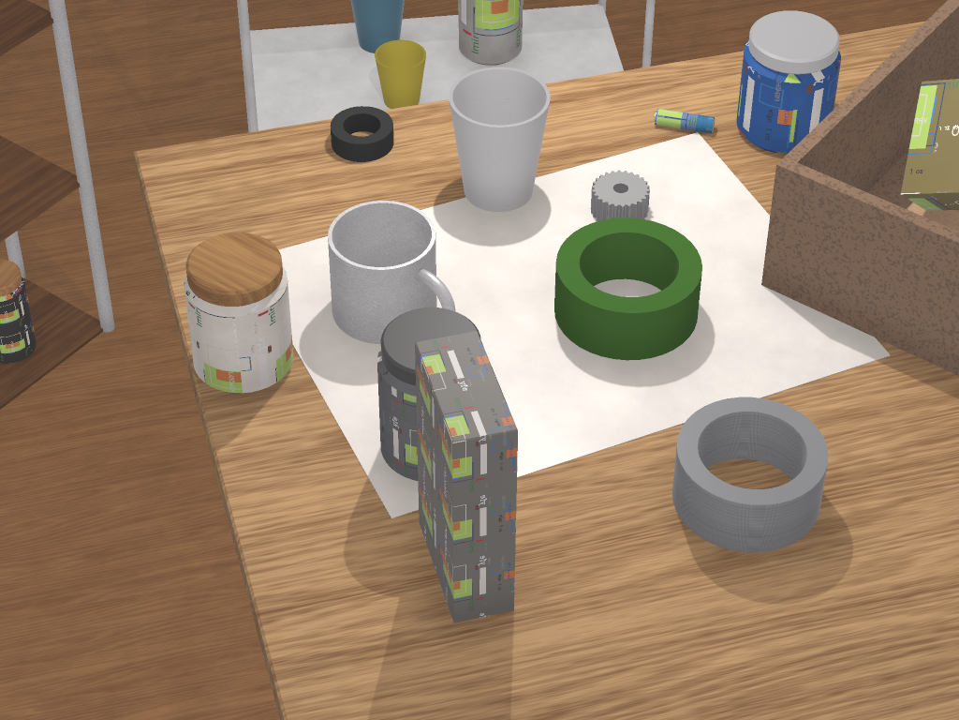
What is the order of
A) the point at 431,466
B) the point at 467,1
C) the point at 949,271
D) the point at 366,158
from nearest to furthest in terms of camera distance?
the point at 431,466
the point at 949,271
the point at 366,158
the point at 467,1

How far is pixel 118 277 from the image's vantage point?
3.105 m

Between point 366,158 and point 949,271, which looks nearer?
point 949,271

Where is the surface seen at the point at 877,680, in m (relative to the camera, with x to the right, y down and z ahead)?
(0.261, 0.209, 1.389)

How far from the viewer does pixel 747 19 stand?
11.793 ft

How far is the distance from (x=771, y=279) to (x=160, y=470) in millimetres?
1344

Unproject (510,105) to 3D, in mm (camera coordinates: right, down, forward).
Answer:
(26, -208, 1739)

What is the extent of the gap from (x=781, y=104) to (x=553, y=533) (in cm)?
47.5

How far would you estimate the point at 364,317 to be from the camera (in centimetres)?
160.6

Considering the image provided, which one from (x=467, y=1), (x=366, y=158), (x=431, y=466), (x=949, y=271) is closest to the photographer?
(x=431, y=466)

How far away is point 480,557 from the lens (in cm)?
138.4

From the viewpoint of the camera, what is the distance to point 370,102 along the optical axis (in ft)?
9.503

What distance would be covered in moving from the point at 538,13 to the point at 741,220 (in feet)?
4.539

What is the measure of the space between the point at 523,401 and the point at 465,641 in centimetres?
23.2

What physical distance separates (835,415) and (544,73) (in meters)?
1.457

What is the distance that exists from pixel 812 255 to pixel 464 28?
1.395 m

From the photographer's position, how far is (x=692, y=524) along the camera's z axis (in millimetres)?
1480

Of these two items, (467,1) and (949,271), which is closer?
(949,271)

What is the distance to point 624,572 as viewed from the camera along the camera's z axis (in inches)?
57.33

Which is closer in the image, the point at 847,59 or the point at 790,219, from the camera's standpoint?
the point at 790,219

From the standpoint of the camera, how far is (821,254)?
5.299 ft

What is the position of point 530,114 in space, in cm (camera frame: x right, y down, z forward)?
(4.2, -20.0, 173.2)

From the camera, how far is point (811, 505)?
4.802 feet
